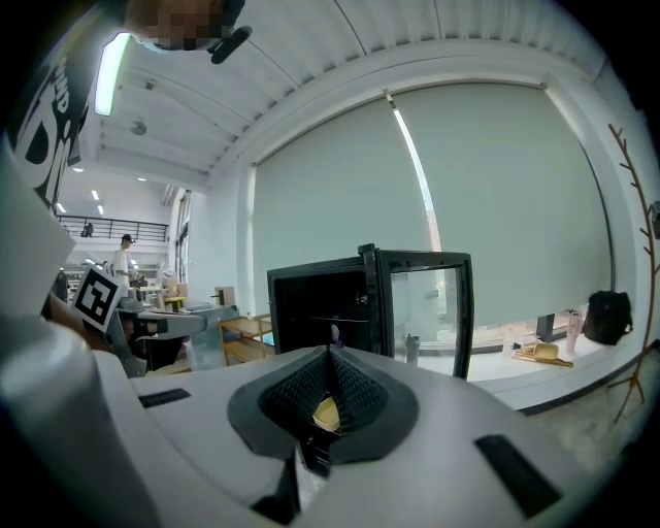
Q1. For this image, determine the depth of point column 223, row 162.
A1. around 1784 mm

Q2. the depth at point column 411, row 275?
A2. around 328 mm

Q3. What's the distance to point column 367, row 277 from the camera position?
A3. around 278 mm

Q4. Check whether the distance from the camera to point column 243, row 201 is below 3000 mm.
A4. yes

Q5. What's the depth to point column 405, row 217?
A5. around 953 mm

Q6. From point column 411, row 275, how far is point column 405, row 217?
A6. around 783 mm

